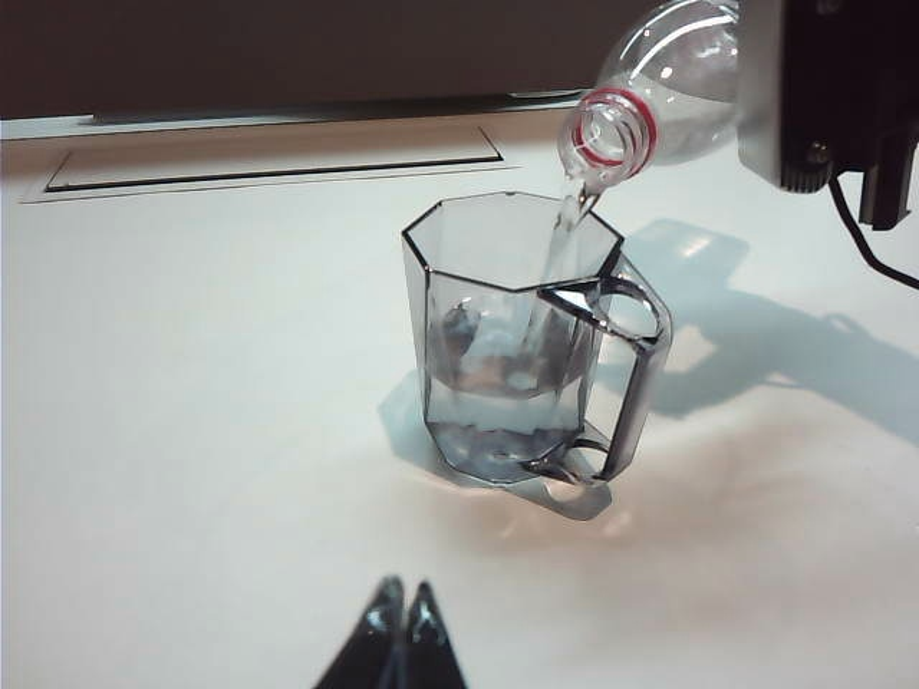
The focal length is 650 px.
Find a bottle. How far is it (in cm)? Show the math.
Location: (658, 106)
Edge pixels: (630, 31), (679, 160)
Size in pixels = √((679 - 630)² + (160 - 31)²) = 138 px
True size ≈ 5.6 cm
Depth = focal length · true size / size in pixels = 650 · 5.6 / 138 = 26.4 cm
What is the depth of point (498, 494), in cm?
28.2
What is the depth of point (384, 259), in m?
0.455
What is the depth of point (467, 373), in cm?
25.0
